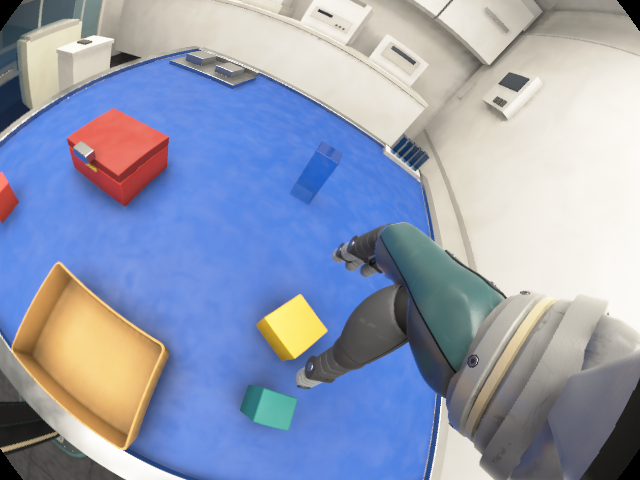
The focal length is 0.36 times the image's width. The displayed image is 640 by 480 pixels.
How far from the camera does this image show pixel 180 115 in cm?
40.5

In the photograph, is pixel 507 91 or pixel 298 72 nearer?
pixel 507 91

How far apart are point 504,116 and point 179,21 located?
9.696 ft

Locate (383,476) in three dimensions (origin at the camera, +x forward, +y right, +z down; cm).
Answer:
(21.5, 10.1, 37.5)

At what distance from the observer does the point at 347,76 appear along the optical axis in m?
1.555

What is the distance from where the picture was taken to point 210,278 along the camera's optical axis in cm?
28.1

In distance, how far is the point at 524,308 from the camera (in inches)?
1.84

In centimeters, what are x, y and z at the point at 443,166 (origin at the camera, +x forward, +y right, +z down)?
(154.6, 95.8, -57.0)

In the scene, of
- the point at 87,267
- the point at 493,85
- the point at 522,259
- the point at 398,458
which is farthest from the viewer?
the point at 493,85

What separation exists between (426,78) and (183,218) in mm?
2705

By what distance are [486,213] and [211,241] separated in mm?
1228

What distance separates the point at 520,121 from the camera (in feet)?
2.902

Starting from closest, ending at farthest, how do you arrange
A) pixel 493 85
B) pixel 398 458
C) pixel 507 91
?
pixel 398 458 < pixel 507 91 < pixel 493 85

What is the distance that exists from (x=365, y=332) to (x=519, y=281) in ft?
3.115

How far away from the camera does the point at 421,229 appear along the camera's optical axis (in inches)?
25.20

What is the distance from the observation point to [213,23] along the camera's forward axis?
1.276 m

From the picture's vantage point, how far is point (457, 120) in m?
1.599

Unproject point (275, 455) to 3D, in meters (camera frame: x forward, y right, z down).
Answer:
(0.190, -0.055, 0.264)

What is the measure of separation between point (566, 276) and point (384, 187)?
2.446ft

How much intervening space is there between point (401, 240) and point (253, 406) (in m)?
0.203

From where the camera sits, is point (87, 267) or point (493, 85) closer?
point (87, 267)

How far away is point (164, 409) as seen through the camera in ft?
0.540
